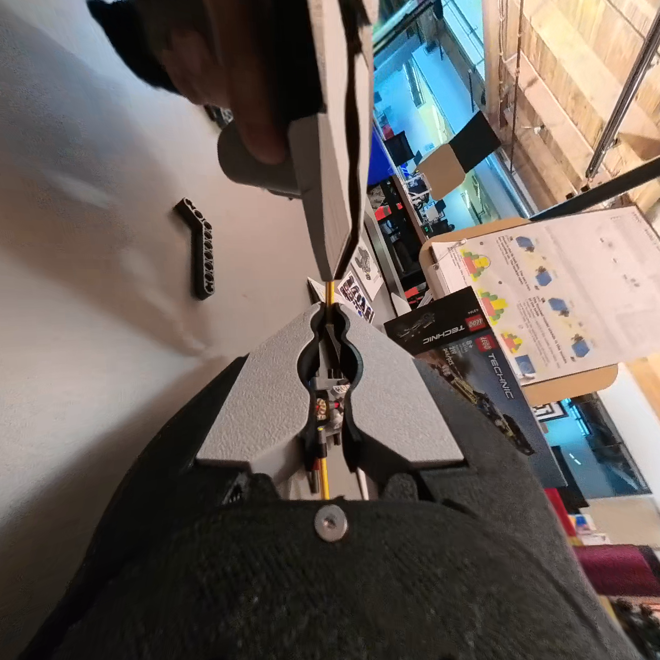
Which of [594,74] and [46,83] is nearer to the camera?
[46,83]

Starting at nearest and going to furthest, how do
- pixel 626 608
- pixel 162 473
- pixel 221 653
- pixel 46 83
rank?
1. pixel 221 653
2. pixel 162 473
3. pixel 46 83
4. pixel 626 608

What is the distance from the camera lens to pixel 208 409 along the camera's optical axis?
0.08 metres

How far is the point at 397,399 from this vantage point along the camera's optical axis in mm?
79

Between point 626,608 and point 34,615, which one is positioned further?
point 626,608

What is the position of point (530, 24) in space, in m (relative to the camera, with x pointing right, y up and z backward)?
(2.921, 4.435, -4.025)

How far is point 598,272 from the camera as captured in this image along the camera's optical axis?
0.50 meters

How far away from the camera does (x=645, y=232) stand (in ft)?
1.74

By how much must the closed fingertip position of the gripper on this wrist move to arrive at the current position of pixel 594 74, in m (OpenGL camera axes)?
(3.388, 3.268, -3.398)

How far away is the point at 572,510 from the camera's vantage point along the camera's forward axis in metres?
2.02

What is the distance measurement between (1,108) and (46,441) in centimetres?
13.5

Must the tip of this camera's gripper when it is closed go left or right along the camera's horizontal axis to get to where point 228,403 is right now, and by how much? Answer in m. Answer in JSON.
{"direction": "left", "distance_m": 0.028}

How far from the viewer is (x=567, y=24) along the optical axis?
3.69 m

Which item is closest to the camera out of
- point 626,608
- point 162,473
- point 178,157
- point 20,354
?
point 162,473

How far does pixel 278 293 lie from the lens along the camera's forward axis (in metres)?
0.23

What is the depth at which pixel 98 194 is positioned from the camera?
13.3 centimetres

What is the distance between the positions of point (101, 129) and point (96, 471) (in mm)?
170

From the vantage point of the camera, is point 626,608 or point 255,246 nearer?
point 255,246

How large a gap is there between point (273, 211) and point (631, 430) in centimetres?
706.5

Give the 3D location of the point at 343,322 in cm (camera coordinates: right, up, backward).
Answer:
(0.6, 0.3, -11.6)

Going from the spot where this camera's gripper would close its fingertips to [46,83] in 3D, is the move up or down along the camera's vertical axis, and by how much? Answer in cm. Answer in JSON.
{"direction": "up", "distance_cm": 10.3}

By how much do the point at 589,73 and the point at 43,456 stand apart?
594.1cm

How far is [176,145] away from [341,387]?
0.21 metres

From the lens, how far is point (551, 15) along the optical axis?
3.79 m

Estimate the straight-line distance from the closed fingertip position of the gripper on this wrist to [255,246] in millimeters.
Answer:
113

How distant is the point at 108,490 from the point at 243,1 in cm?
17.0

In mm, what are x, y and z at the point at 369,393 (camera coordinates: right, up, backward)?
(12, -19, -81)
